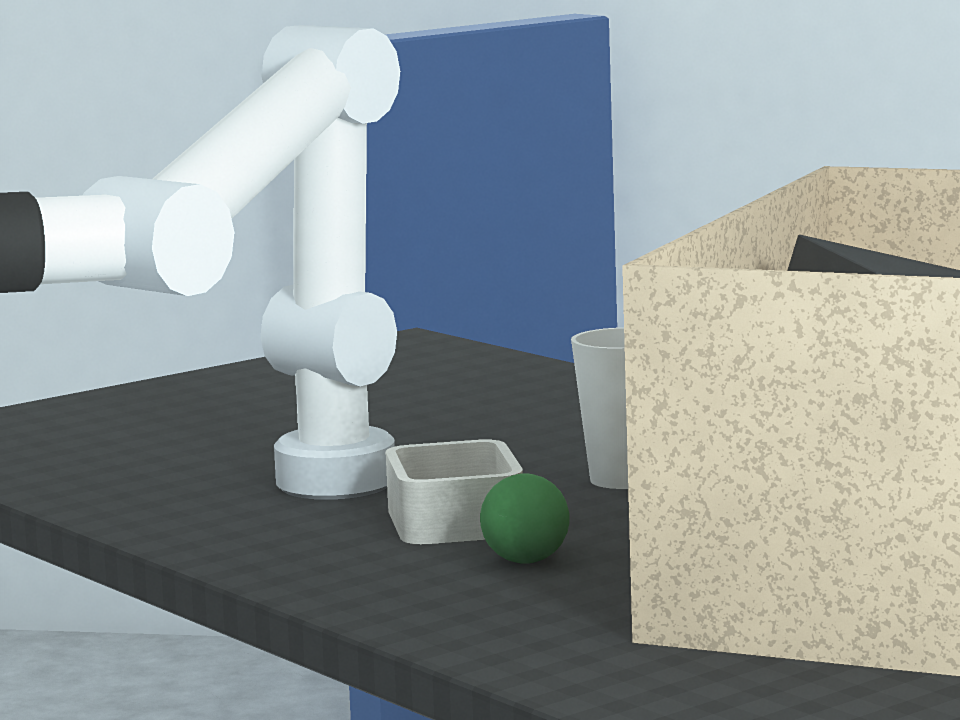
Operator: Which sits further from the lens, the tray at (444, 498) or the surface at (777, 287)?
Robot: The tray at (444, 498).
Operator: Which one is closer up, the surface at (685, 244) or the surface at (728, 25)?
Robot: The surface at (685, 244).
Operator: Tell me how far into the scene the ball at (524, 518) sits, measured from the camera.
Robot: Approximately 1.70 meters.
Operator: How far back from the lens is the surface at (942, 288)?
Robot: Approximately 1.44 meters.
Operator: What's the z-distance of the surface at (40, 454) from the camera?
Robot: Approximately 2.05 meters.
Operator: Which is closer to where the photo was taken from, the surface at (838, 102) or the surface at (680, 443)?
Robot: The surface at (680, 443).
Operator: Please compute the straight-line distance between the tray at (444, 498) and the ball at (524, 518).
Robot: Approximately 0.09 meters.
